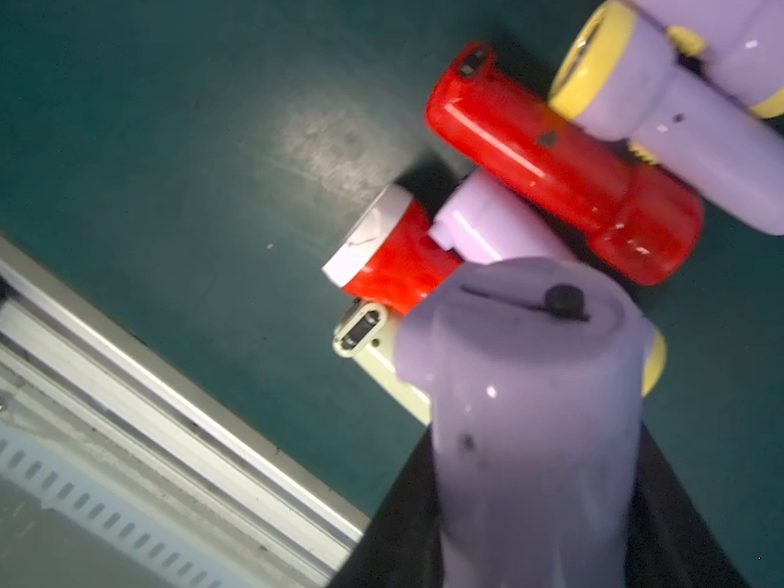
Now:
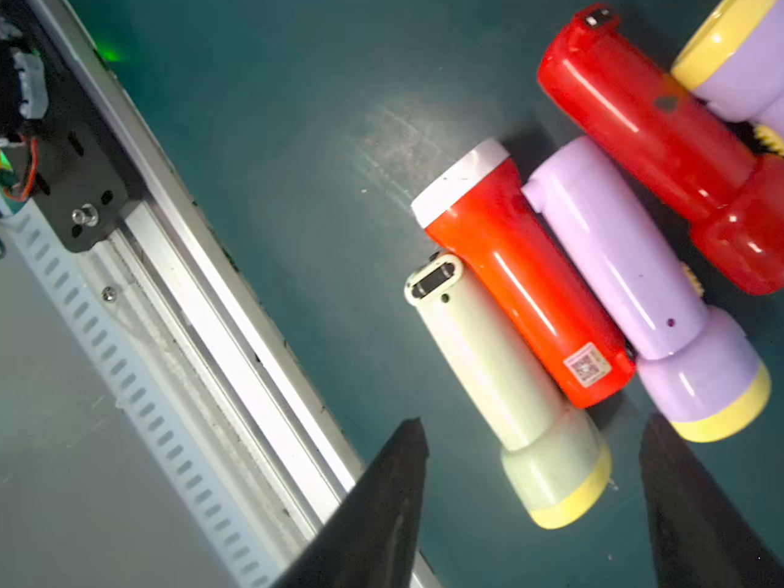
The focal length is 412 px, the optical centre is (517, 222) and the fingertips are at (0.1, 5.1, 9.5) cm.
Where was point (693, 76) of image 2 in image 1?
[569, 109]
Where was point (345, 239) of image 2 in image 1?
[261, 295]
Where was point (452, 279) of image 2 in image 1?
[379, 324]
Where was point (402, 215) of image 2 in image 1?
[316, 261]
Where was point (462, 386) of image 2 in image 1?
[409, 412]
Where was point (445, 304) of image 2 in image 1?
[377, 348]
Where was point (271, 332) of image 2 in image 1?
[203, 397]
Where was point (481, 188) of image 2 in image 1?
[390, 240]
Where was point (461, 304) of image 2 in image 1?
[392, 345]
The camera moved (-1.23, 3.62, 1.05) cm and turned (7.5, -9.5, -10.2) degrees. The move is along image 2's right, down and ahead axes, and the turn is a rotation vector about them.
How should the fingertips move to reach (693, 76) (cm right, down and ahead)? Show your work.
Match in image 1: (569, 109)
Lens distortion: small
Without the rotation = (569, 109) rotated by (-7.5, 9.5, 10.2) degrees = (653, 179)
Parallax in y = 179 - 76 = 103 px
Pixels from centre = 179 - 222 = -43 px
Depth = (focal length × move down - pixels from centre × move ahead) / parallax = (412 × 3.62 - (-43) × 1.05) / 103 = (1491.44 - (-45.15)) / 103 = 1536.59 / 103 = 14.9 cm
Right of the camera ≈ 6.4 cm
Down from the camera ≈ -5.0 cm
Offset = (right, down, depth) - fingertips = (6.4, -5.0, 14.9) - (0.1, 5.1, 9.5) = (6.3, -10.1, 5.4) cm
Between the fingers? no
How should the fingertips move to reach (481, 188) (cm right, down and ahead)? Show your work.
Match in image 1: (390, 240)
Lens distortion: small
Without the rotation = (390, 240) rotated by (-7.5, 9.5, 10.2) degrees = (455, 276)
Parallax in y = 276 - 188 = 88 px
Pixels from centre = 276 - 222 = 54 px
Depth = (focal length × move down - pixels from centre × move ahead) / parallax = (412 × 3.62 - 54 × 1.05) / 88 = (1491.44 - 56.7) / 88 = 1434.74 / 88 = 16.3 cm
Right of the camera = (x - centre x) × depth / focal length = (481 - 517) × 16.3 / 412 = -1.4 cm
Down from the camera = (y - centre y) × depth / focal length = (188 - 222) × 16.3 / 412 = -1.3 cm
Offset = (right, down, depth) - fingertips = (-1.4, -1.3, 16.3) - (0.1, 5.1, 9.5) = (-1.5, -6.4, 6.8) cm
Between the fingers? no
